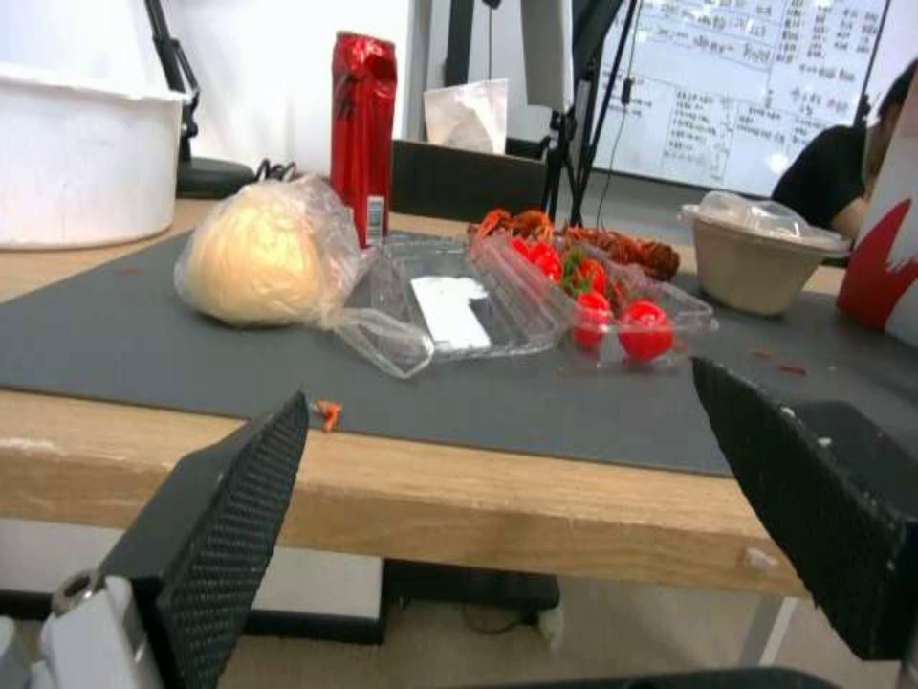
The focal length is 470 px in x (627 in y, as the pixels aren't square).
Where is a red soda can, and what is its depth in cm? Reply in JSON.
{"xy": [364, 58], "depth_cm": 39.0}
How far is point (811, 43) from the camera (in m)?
2.324
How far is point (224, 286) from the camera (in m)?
0.254
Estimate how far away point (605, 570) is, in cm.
17.8
